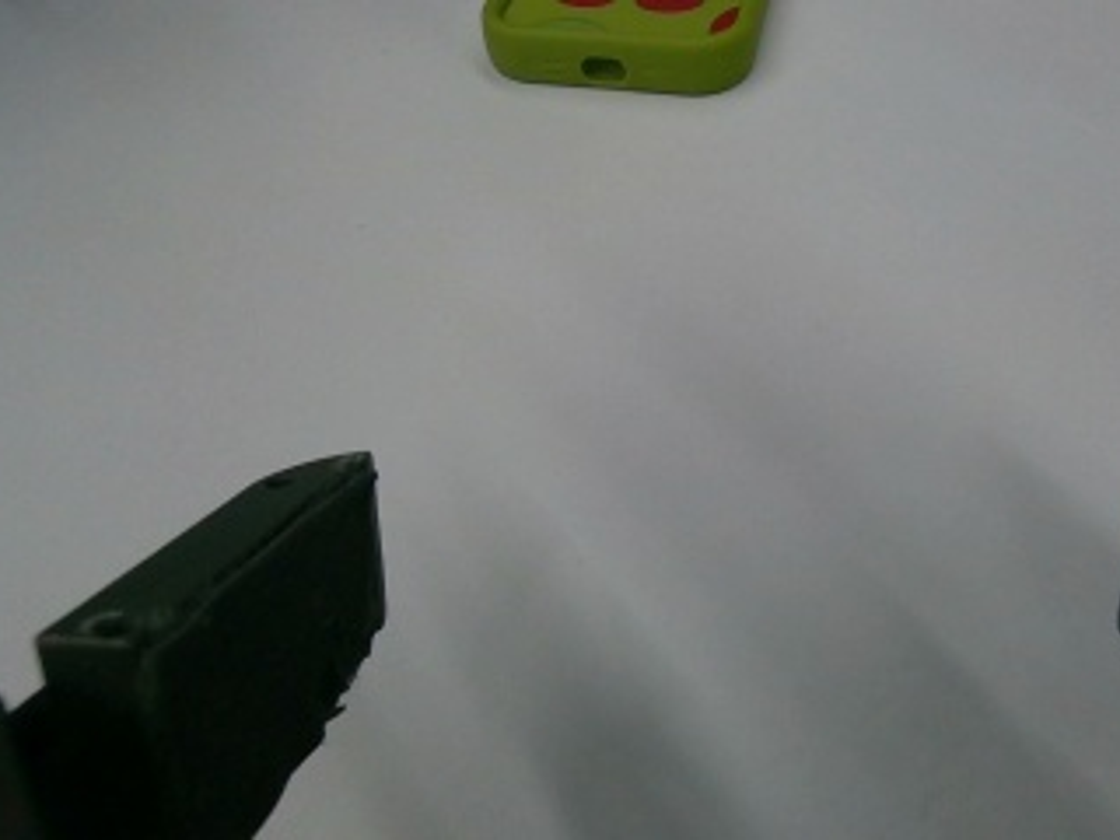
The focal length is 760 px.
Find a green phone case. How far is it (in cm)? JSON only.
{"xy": [631, 43], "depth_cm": 19.5}
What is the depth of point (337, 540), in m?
0.077
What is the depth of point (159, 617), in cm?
5.7
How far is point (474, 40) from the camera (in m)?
0.221
